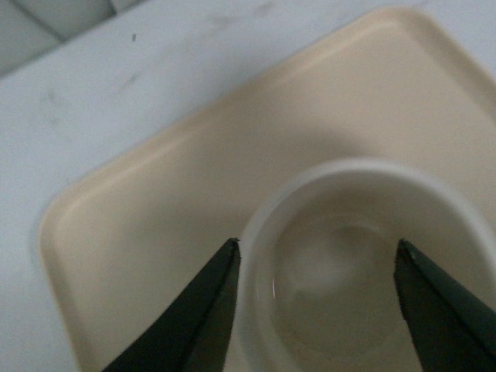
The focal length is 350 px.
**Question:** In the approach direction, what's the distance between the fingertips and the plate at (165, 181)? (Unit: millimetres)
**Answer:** 115

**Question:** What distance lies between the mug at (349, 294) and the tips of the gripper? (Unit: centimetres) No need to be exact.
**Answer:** 10

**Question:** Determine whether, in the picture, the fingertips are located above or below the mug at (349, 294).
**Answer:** above

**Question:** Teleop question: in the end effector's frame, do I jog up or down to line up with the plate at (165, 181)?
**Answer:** down

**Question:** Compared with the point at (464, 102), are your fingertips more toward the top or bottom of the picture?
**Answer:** bottom

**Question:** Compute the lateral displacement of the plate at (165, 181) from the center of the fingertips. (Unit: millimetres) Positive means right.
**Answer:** -83

